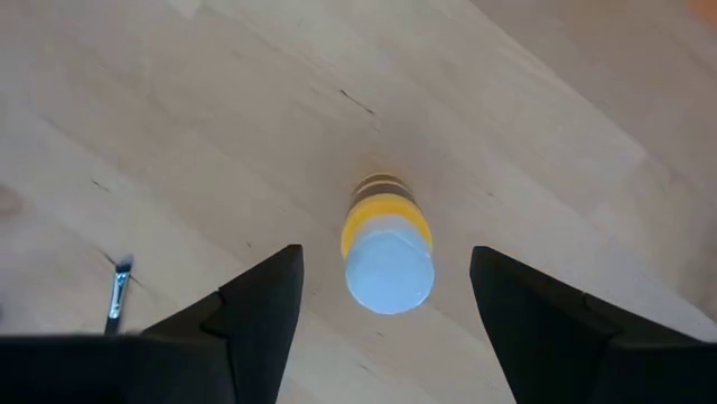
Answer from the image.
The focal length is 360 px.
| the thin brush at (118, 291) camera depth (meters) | 0.221 |
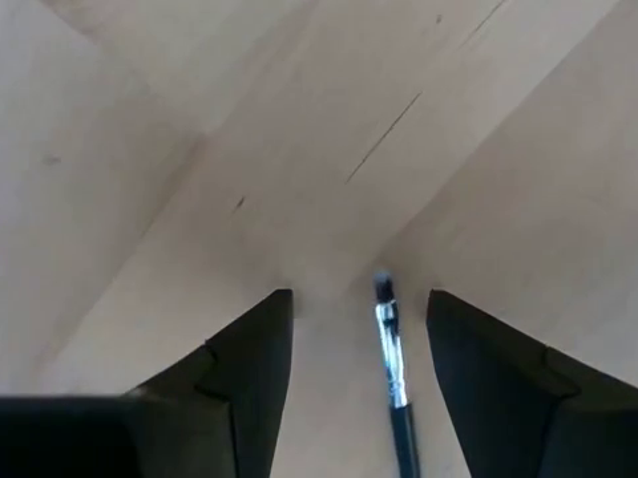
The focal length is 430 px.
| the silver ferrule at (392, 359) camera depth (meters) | 0.115 |
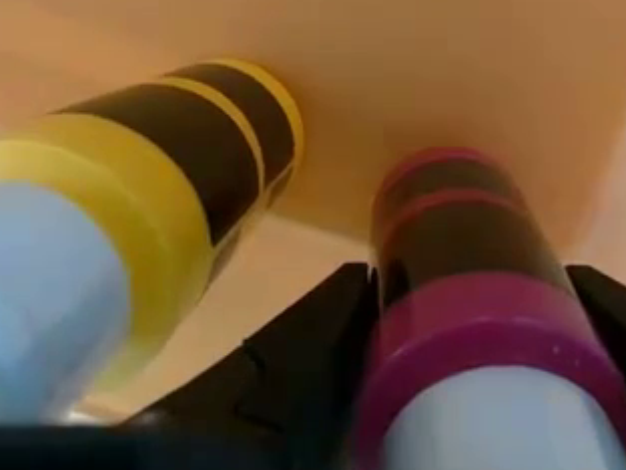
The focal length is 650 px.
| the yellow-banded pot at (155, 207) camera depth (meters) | 0.081 |
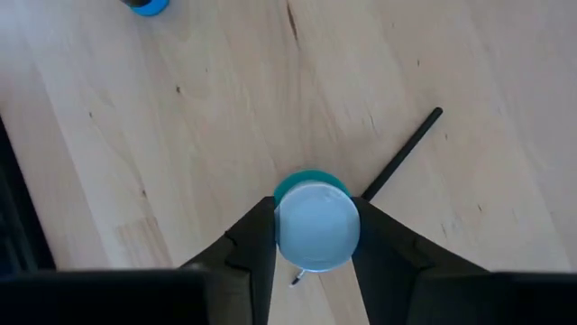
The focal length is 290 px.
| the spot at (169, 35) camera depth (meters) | 0.198 |
